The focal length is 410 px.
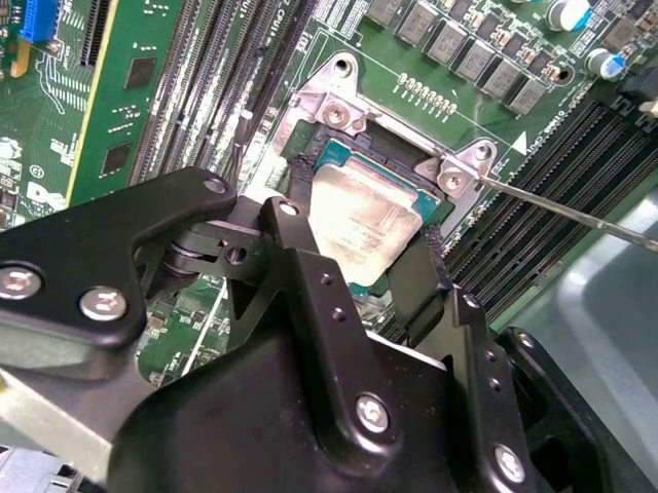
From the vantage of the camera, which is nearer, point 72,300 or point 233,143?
point 72,300

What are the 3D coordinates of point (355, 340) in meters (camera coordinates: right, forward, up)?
(0.005, 0.074, -0.017)

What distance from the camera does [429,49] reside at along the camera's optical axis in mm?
119

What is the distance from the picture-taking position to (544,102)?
13.2cm

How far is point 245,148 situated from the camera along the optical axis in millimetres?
142

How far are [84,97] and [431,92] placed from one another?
4.54 inches

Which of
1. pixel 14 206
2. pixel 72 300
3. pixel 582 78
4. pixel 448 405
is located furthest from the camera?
pixel 14 206

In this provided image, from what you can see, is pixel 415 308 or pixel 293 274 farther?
pixel 415 308

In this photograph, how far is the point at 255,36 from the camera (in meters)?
0.122

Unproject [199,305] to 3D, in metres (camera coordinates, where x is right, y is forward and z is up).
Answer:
(-0.058, 0.185, -0.028)

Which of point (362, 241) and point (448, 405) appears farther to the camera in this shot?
point (362, 241)

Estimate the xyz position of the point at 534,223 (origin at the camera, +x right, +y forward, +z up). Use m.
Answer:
(0.079, 0.155, 0.008)

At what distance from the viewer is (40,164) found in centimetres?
15.0

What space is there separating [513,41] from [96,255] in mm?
125

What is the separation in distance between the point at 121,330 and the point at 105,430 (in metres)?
0.014

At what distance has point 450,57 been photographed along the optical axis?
119 mm

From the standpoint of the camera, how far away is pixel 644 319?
0.134 m

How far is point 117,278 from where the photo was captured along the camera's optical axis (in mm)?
67

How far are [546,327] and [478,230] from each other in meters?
0.051

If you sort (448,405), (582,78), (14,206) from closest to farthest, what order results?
(448,405), (582,78), (14,206)

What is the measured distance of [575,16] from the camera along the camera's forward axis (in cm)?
11.1

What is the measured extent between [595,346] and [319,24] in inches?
5.66

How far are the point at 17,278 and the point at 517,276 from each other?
165 millimetres
